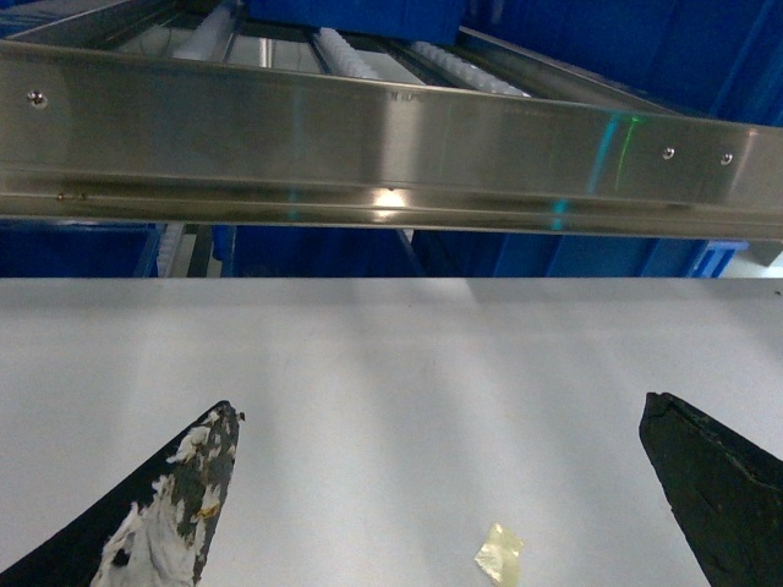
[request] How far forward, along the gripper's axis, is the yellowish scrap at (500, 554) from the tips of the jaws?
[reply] Around 95 millimetres.
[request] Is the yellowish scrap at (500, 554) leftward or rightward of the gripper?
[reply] Right.
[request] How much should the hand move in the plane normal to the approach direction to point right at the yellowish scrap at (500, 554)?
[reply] Right 48 millimetres, then down 193 millimetres.
